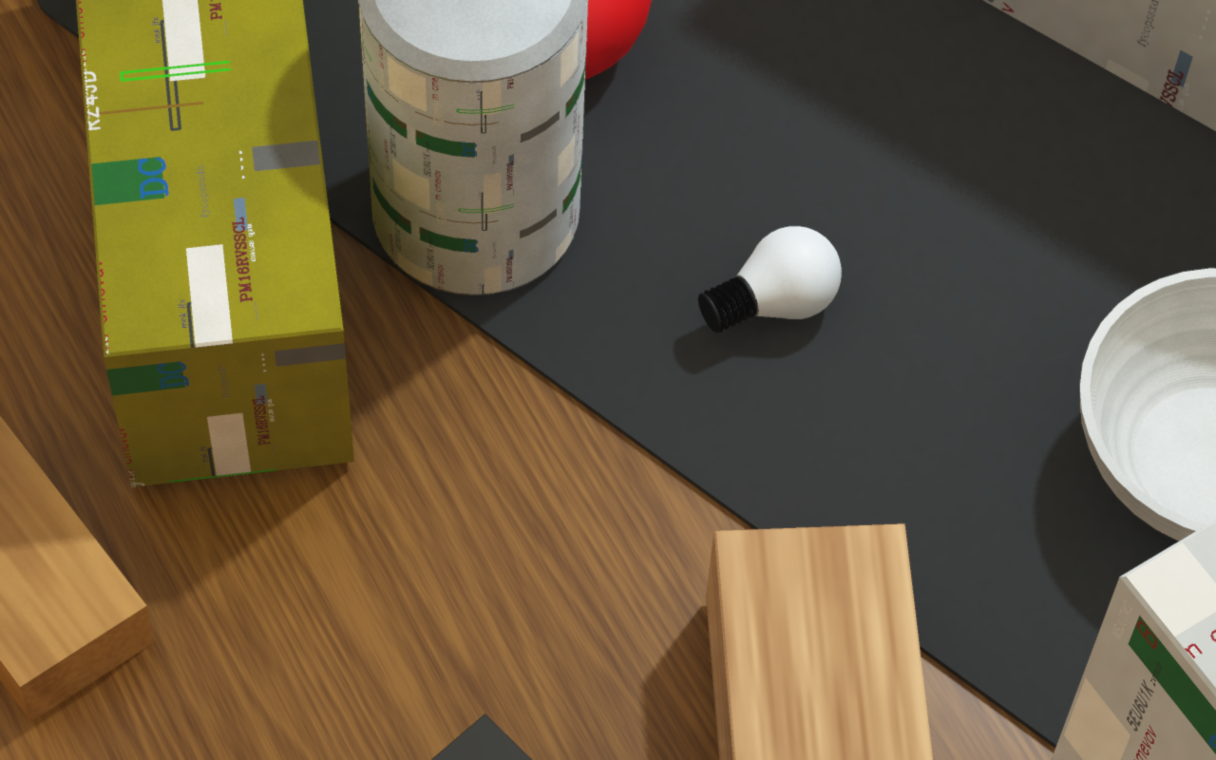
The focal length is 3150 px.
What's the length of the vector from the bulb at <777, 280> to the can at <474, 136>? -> The distance is about 0.114 m.
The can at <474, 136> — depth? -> The can at <474, 136> sits about 0.910 m away.
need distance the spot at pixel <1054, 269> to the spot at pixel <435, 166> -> Around 0.208 m, point to point.
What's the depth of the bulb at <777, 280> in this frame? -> 0.967 m or so.
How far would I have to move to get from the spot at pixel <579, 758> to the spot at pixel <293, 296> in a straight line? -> About 0.157 m apart.
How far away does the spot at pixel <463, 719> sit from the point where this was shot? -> Depth: 0.918 m.
